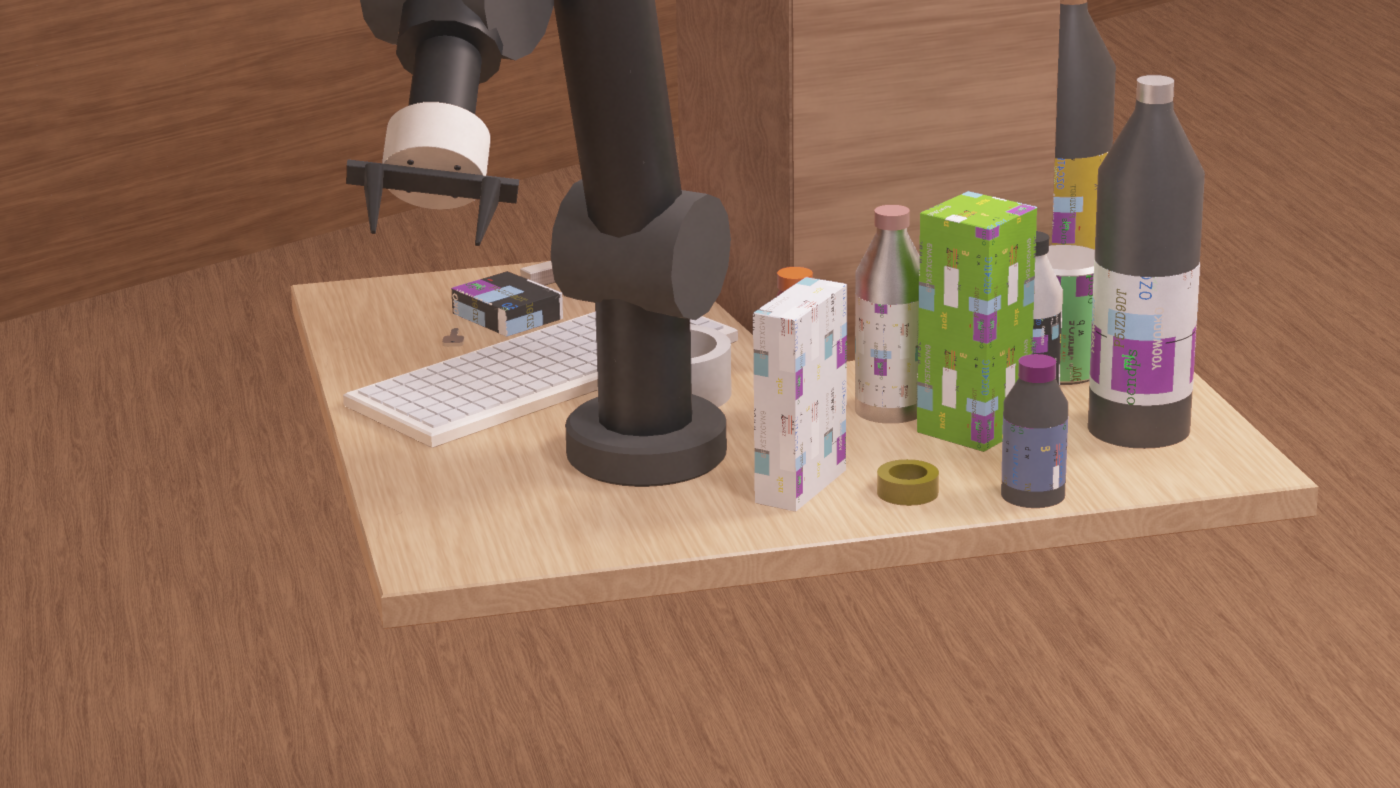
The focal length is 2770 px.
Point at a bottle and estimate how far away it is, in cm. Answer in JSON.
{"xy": [1146, 278], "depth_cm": 229.2}
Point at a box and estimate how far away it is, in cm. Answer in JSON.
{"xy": [507, 303], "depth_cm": 262.3}
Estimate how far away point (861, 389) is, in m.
2.413
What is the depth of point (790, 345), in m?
2.191
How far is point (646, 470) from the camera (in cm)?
228.5
